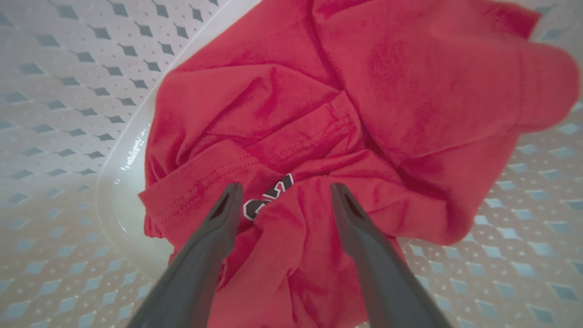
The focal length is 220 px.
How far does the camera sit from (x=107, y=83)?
11.0 cm

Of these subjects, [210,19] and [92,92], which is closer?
[92,92]

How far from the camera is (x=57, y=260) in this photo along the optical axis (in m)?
0.13

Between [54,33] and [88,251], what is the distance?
5.31 inches

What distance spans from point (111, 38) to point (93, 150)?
0.07 m

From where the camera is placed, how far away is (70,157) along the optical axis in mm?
121

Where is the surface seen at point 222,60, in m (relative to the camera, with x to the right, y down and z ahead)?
(-0.040, -0.058, 0.130)

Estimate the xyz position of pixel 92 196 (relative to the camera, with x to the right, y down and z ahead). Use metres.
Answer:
(-0.132, 0.025, 0.145)

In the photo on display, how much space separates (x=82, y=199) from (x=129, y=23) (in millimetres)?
115

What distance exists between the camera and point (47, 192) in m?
0.12

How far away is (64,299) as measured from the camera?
125 millimetres

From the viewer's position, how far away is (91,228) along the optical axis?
5.73 inches

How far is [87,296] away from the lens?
134 millimetres

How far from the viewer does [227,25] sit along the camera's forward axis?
132 mm

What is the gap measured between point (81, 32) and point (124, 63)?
0.03 metres

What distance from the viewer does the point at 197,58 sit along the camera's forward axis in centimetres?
12.9

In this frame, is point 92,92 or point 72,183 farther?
point 72,183

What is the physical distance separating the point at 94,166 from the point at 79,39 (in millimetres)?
87

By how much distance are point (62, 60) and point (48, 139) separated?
0.04 meters

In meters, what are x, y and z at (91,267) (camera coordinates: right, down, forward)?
(-0.131, 0.071, 0.141)
